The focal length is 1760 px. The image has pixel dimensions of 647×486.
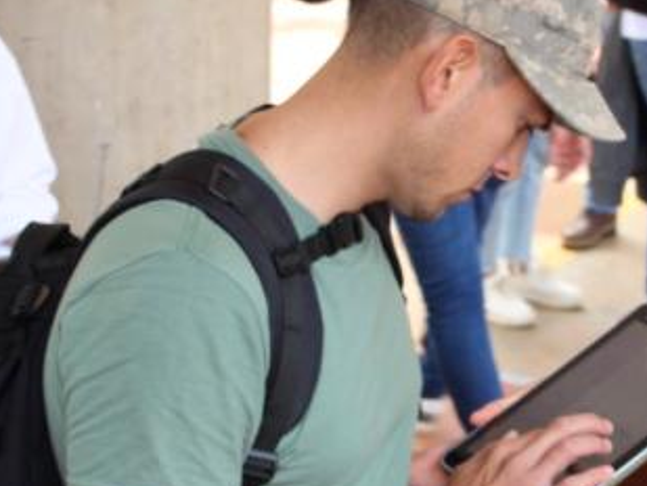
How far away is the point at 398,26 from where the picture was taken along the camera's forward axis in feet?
6.31

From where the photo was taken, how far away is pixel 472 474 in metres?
2.01

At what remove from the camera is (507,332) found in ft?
20.3

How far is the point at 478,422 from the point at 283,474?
541mm

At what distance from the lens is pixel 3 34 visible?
10.8 ft

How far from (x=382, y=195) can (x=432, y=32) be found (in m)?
0.19

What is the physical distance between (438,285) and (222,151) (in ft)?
9.03

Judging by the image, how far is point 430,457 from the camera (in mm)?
2342

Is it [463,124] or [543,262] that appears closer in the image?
[463,124]

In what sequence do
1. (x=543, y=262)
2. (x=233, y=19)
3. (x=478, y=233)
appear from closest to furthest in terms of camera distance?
(x=233, y=19)
(x=478, y=233)
(x=543, y=262)

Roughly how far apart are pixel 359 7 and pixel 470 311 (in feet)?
9.16

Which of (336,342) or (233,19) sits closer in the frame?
(336,342)

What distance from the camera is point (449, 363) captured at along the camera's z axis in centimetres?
477

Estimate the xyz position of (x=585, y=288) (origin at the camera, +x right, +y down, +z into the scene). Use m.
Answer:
(1.00, 0.17, 6.66)

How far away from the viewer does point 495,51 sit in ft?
6.25

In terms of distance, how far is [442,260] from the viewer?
4575mm

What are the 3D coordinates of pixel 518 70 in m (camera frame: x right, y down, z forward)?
(0.21, -0.19, 1.90)

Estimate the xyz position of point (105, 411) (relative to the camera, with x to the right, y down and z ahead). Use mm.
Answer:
(-209, 163, 1731)

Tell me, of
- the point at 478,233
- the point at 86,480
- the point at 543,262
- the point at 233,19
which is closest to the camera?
the point at 86,480

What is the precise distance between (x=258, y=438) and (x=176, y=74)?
5.72 feet

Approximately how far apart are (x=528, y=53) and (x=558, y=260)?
5126 mm

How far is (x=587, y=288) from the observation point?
666 cm
